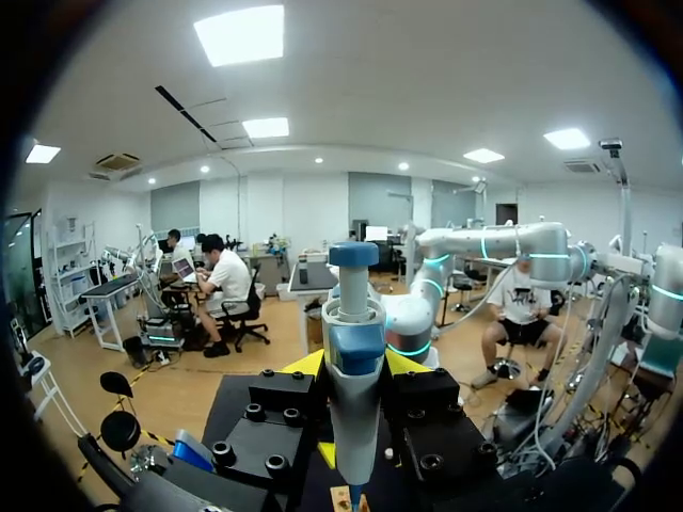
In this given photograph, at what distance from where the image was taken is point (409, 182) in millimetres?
5715

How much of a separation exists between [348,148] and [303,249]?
2.585 metres

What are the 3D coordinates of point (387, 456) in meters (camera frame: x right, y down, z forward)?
(0.083, 0.441, 0.385)

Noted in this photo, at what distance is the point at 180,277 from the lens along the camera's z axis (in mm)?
1912

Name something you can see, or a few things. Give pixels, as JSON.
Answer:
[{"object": "pipette", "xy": [354, 353]}]

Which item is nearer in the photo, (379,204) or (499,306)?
(499,306)

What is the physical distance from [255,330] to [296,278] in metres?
1.100

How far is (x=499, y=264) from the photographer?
2.739 meters

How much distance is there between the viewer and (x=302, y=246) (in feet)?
17.110

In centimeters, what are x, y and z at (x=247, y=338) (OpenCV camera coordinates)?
(-123.5, 85.1, 236.9)

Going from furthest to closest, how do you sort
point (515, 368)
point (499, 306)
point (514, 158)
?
point (514, 158) → point (515, 368) → point (499, 306)

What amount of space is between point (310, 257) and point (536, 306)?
3229 millimetres

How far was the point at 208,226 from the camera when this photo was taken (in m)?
4.631

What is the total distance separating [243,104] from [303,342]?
2.581m

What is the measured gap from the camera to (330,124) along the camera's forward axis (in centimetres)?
264.2

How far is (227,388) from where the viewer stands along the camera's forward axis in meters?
0.603

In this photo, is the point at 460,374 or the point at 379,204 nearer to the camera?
the point at 460,374

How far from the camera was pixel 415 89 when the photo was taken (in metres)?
1.671
